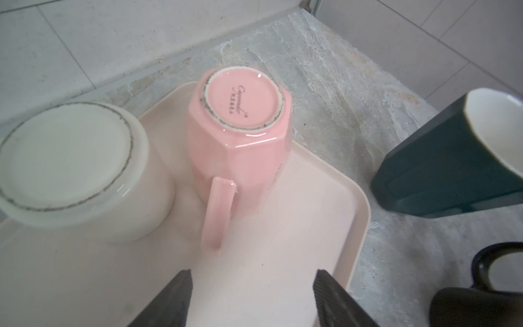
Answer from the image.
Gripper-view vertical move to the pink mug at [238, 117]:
up
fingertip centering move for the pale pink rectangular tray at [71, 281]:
15cm left, 5cm down
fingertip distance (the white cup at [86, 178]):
10cm
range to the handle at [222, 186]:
11cm
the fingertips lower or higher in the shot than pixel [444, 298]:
higher
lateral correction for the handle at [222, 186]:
left
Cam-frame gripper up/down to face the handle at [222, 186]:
up
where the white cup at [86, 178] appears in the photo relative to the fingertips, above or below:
above
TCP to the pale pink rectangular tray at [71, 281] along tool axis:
3cm
